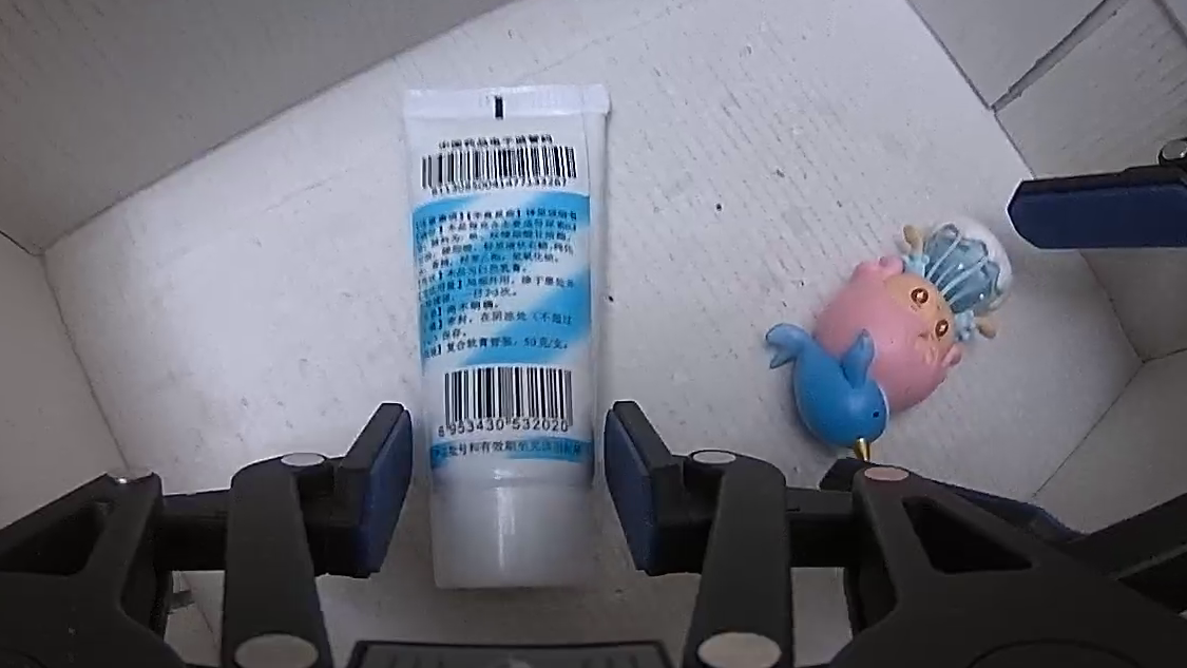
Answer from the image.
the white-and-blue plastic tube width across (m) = 0.038
